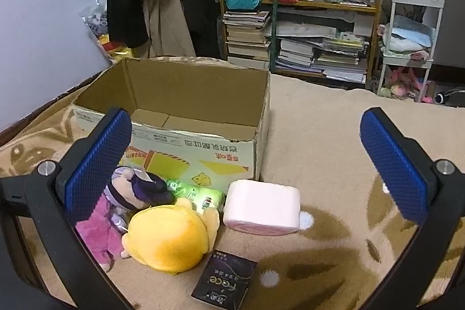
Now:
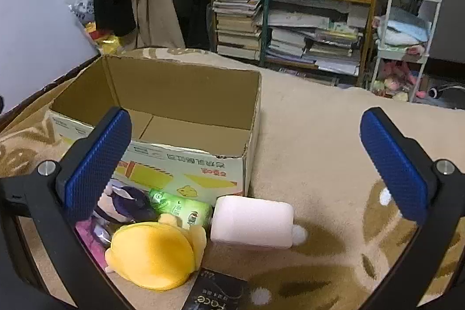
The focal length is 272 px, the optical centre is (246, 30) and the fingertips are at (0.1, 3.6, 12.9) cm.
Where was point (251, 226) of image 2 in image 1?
[261, 208]
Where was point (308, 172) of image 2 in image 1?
[314, 163]
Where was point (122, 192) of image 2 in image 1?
[143, 175]
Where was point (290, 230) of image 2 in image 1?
[298, 214]
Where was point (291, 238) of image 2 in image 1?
[299, 223]
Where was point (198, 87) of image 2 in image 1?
[211, 86]
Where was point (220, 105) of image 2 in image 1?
[232, 102]
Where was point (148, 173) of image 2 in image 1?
[166, 162]
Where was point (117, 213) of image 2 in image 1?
[136, 198]
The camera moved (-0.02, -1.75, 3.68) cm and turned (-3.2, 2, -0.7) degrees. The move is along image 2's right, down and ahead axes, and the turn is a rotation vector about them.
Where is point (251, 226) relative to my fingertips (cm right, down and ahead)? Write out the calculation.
Match in image 1: (261, 208)
Lens distortion: too large to triangulate
Depth by eye ≈ 20.8 cm
Right of the camera ≈ 0.5 cm
Down from the camera ≈ 18.4 cm
Offset = (right, down, depth) - fingertips = (0.5, 18.4, 20.8) - (0.1, 3.6, 12.9) = (0.4, 14.8, 7.9) cm
Between the fingers? no
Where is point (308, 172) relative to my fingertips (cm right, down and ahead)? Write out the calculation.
Match in image 1: (314, 163)
Lens distortion: noticeable, but triangulation still works here
Corrected for the turn = (314, 163) rotated by (3.2, -2, 0.7) degrees = (301, 144)
Parallax in y = 144 - 172 = -28 px
Pixels from centre = 144 - 30 = 114 px
Depth = (focal length × move down - pixels from centre × move ahead) / parallax = (272 × (-1.75) - 114 × 3.68) / (-28) = (-476 - 419.52) / (-28) = -895.52 / (-28) = 32.0 cm
Right of the camera ≈ 8.2 cm
Down from the camera ≈ 18.8 cm
Offset = (right, down, depth) - fingertips = (8.2, 18.8, 32.0) - (0.1, 3.6, 12.9) = (8.1, 15.2, 19.1) cm
Between the fingers? no
